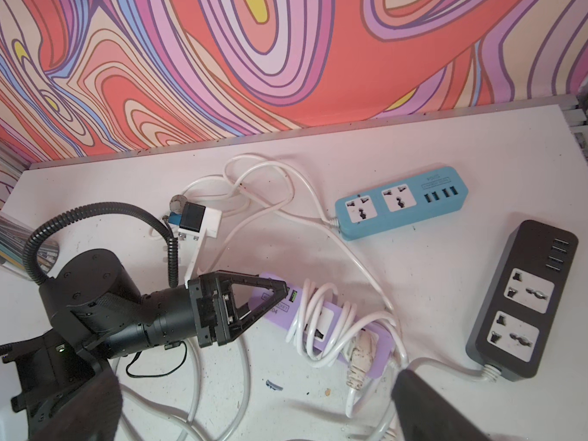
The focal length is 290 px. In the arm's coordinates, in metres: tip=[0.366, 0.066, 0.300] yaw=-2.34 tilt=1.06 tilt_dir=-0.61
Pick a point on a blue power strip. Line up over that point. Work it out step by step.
Blue power strip: at (401, 204)
Going straight down, the gripper lands at: (323, 414)
Error right in the image ≈ 0.133 m
Error up in the image ≈ 0.225 m
Image right, in the arm's axes = (cos(yaw), sin(yaw)) = (cos(-2.34), sin(-2.34)) = (-0.696, -0.718)
Image up, in the arm's axes = (-sin(yaw), cos(yaw)) = (0.718, -0.696)
Move = error right · image right + error up · image up = 0.133 · (-0.696, -0.718) + 0.225 · (0.718, -0.696) = (0.069, -0.252) m
Target = tip + move = (0.366, 0.066) + (0.069, -0.252) = (0.435, -0.186) m
Distance to move = √(0.069² + (-0.252)²) = 0.261 m
Lined up to begin with (within 0.02 m)? 0.261 ≥ 0.02, so no
